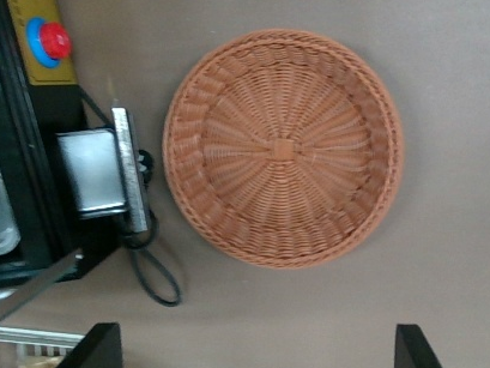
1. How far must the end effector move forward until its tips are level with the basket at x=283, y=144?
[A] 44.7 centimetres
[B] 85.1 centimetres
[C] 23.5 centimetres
A
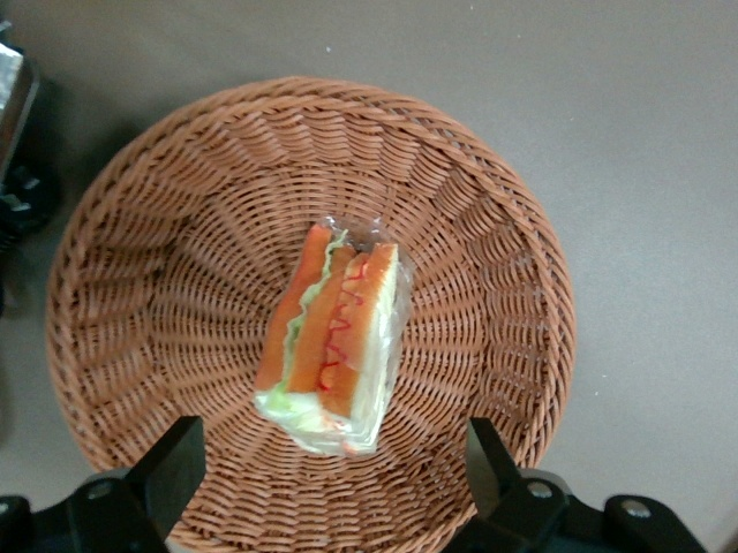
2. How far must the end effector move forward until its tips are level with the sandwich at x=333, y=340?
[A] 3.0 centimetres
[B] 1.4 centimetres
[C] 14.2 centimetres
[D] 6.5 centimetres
A
